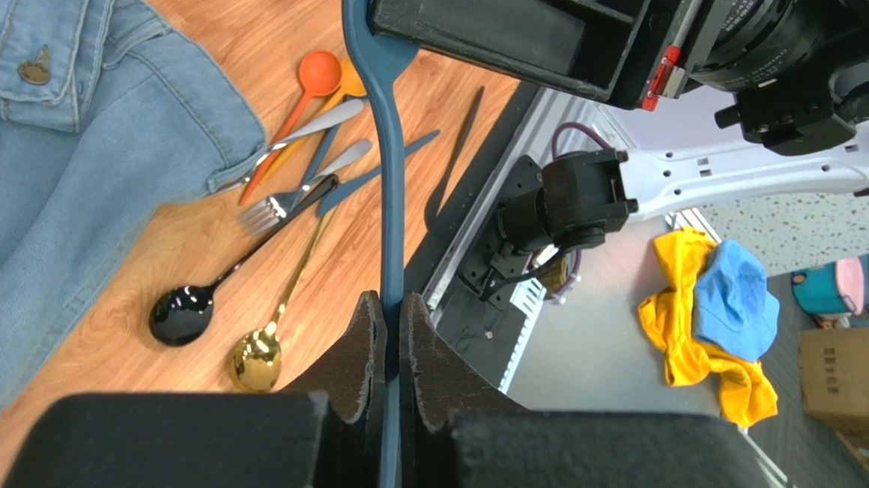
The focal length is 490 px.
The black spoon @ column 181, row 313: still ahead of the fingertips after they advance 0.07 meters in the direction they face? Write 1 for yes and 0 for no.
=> 1
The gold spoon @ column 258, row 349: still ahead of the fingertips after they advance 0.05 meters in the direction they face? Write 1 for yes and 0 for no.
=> 1
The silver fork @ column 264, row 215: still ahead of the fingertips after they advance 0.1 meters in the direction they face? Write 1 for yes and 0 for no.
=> 1
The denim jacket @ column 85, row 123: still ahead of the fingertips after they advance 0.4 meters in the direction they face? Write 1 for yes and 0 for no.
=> 0
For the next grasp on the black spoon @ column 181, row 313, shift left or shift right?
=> Left, as far as I can tell.
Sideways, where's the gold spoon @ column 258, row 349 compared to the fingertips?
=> 4 inches to the left or so.
